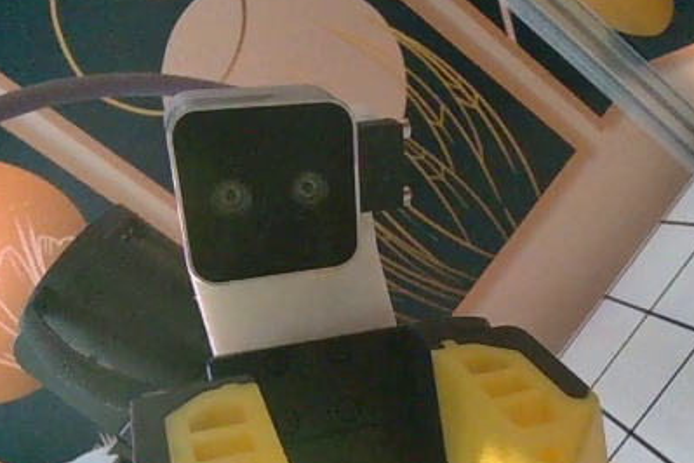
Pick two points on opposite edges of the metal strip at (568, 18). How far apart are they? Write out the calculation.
Actual size ≈ 4.9 cm
Endpoints: (548, 41), (581, 4)
Size in pixels = √((581 − 548)² + (41 − 4)²) = 50 px
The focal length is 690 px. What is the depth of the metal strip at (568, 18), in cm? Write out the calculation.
Distance from the camera = focal length × actual size ÷ size in pixels = 690 × 4.9 ÷ 50 = 67.6 cm
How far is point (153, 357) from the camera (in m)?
0.228
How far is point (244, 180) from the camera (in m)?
0.161
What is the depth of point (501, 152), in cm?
76.1
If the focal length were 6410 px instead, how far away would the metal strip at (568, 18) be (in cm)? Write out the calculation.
Distance from the camera = focal length × actual size ÷ size in pixels = 6410 × 4.9 ÷ 50 = 628.2 cm
